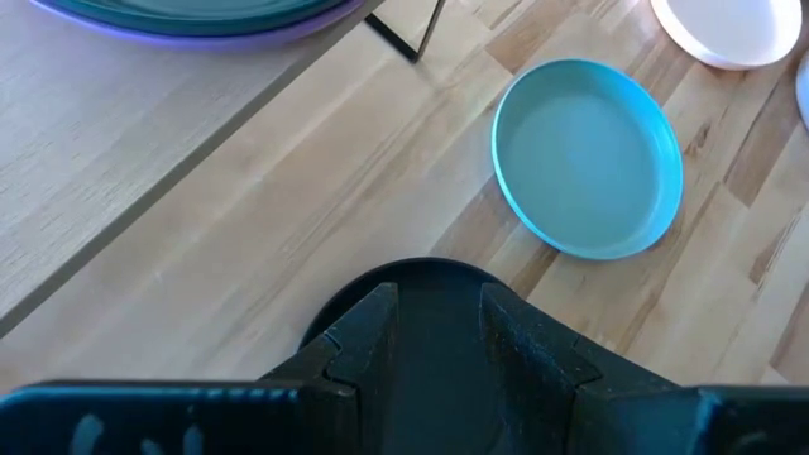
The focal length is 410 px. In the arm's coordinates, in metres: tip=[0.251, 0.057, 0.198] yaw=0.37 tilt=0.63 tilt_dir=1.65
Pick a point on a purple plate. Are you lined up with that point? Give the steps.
Purple plate: pixel (276, 37)
Spot straight below the gripper: (366, 324)
Error right in the picture ≈ -0.055 m
Error up in the picture ≈ 0.103 m
Picture right, in the arm's axes = (cos(yaw), sin(yaw)) = (cos(0.37), sin(0.37)) = (0.932, 0.362)
Picture up, in the arm's axes = (-sin(yaw), cos(yaw)) = (-0.362, 0.932)
Move = error right · picture right + error up · picture up = -0.055 · (0.932, 0.362) + 0.103 · (-0.362, 0.932) = (-0.089, 0.076) m
Goal = tip + move = (0.251, 0.057) + (-0.089, 0.076) = (0.162, 0.133) m
Distance to move = √((-0.089)² + 0.076²) = 0.117 m
Lined up (within 0.02 m)? 0.117 ≥ 0.02, so no
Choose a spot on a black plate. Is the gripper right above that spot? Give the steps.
Black plate: pixel (443, 422)
Spot straight below the gripper: (366, 324)
Error right in the picture ≈ 0.059 m
Error up in the picture ≈ -0.072 m
Picture right, in the arm's axes = (cos(yaw), sin(yaw)) = (cos(0.37), sin(0.37)) = (0.932, 0.362)
Picture up, in the arm's axes = (-sin(yaw), cos(yaw)) = (-0.362, 0.932)
Move = error right · picture right + error up · picture up = 0.059 · (0.932, 0.362) + (-0.072) · (-0.362, 0.932) = (0.081, -0.046) m
Goal = tip + move = (0.251, 0.057) + (0.081, -0.046) = (0.332, 0.011) m
Distance to move = √(0.081² + (-0.046)²) = 0.093 m
Lined up (within 0.02 m)? 0.093 ≥ 0.02, so no
